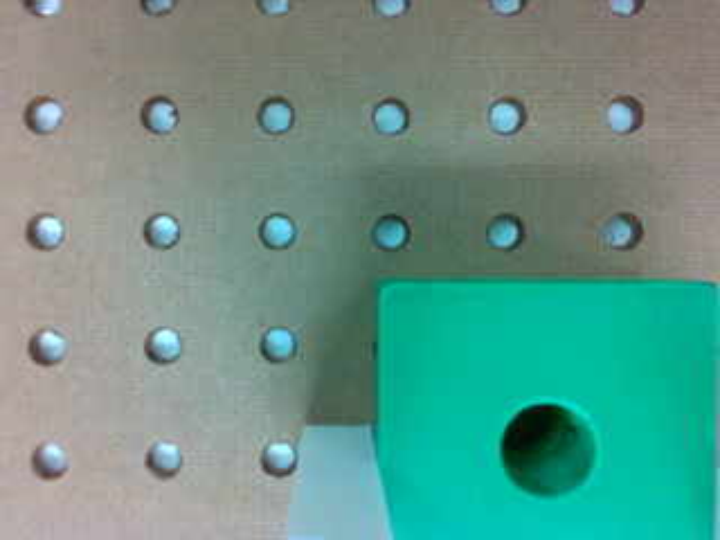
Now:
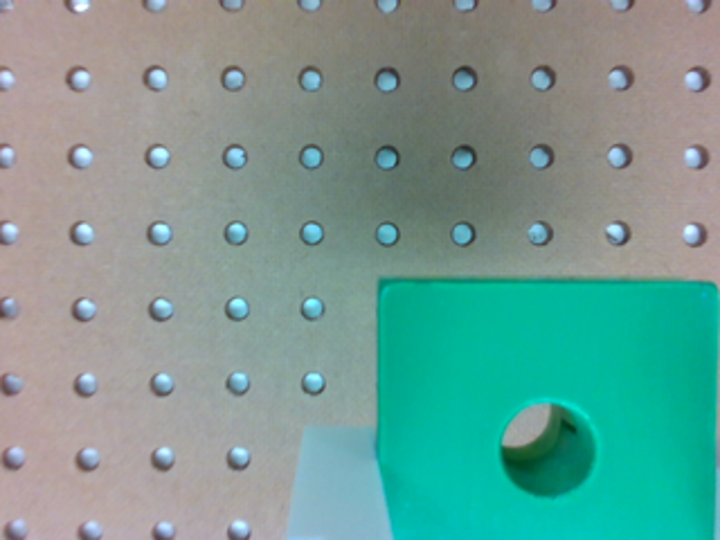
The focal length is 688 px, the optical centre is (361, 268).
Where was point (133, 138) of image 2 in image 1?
[5, 87]
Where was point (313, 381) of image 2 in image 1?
[281, 454]
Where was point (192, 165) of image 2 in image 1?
[93, 127]
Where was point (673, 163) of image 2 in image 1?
out of view
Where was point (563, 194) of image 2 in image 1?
[659, 171]
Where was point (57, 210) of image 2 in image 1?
out of view
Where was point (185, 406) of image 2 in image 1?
[86, 493]
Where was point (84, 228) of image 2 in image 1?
out of view
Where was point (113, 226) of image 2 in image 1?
out of view
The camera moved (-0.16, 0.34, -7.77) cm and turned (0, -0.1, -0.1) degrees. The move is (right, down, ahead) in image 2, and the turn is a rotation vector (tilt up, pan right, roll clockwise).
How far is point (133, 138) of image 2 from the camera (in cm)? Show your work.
Same point in image 1: (5, 87)
Lens distortion: small
Corrected for the turn = (5, 87) rotated by (0, 0.1, 0.1) degrees = (7, 87)
Disparity in x = 7 − 133 = -126 px
Pixels from centre = 7 − 361 = -354 px
Depth = (focal length × move right − pixels from centre × move ahead) / disparity = (688 × (-0.16) − (-354) × (-7.77)) / (-126) = (-110.08 − 2750.58) / (-126) = -2860.66 / (-126) = 22.7 cm
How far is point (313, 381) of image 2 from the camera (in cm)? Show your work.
Same point in image 1: (281, 454)
Lens distortion: small
Corrected for the turn = (281, 454) rotated by (0, 0.1, 0.1) degrees = (282, 454)
Disparity in y = 454 − 381 = 73 px
Pixels from centre = 454 − 268 = 186 px
Depth = (focal length × move down − pixels from centre × move ahead) / disparity = (688 × 0.34 − 186 × (-7.77)) / 73 = (233.92 − (-1445.22)) / 73 = 1679.14 / 73 = 23.0 cm
